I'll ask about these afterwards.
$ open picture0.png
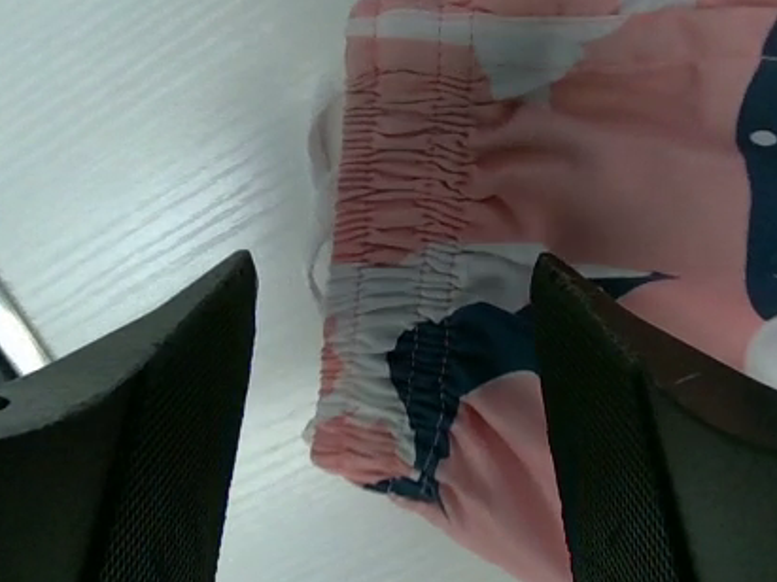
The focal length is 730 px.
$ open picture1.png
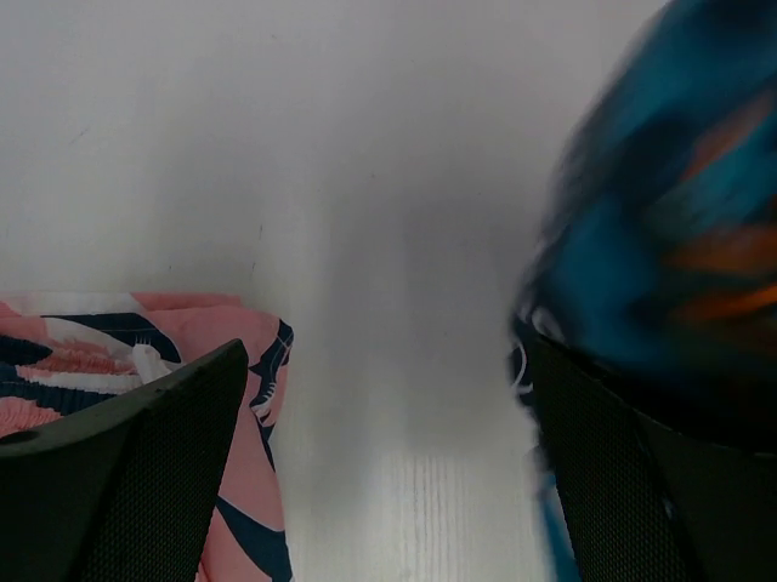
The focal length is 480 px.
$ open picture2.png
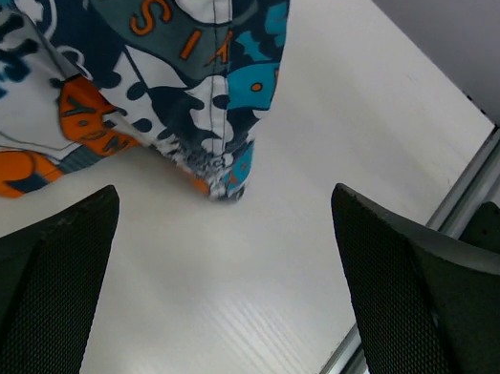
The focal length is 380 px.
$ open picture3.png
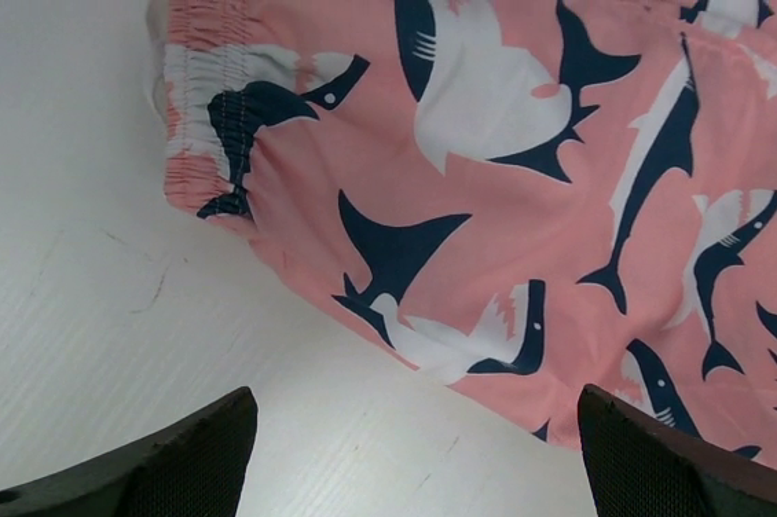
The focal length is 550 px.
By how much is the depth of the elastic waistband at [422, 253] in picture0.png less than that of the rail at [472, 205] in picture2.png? 0.269 meters
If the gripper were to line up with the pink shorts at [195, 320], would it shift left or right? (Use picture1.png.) left
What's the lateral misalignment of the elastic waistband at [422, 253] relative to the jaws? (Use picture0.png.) 0.012 meters right
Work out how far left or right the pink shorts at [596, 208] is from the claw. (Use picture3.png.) 0.085 meters right
